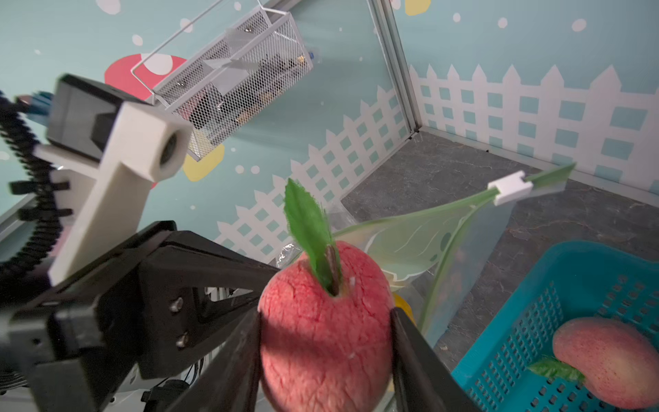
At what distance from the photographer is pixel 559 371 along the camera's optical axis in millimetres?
250

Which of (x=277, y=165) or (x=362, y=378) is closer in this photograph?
(x=362, y=378)

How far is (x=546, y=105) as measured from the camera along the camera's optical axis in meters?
0.388

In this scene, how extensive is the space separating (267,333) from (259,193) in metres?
0.548

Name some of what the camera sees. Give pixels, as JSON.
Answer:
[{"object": "zip-top bag", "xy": [427, 242]}]

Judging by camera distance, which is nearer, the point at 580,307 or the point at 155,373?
the point at 155,373

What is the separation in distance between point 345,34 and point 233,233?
0.537m

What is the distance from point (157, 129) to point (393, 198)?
1.663 ft

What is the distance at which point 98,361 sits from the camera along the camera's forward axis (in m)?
0.102

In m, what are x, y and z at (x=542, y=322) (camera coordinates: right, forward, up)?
(0.246, 0.260, -0.130)

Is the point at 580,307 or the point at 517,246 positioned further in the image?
the point at 517,246

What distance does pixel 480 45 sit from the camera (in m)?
0.416

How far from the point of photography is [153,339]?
0.124 m

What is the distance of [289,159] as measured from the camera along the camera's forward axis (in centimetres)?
60.3

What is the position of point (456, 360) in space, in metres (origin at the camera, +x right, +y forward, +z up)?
(0.181, 0.316, -0.206)

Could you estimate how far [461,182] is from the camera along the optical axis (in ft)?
1.591

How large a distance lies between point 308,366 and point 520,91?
539 millimetres

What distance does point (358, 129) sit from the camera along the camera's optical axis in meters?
0.650
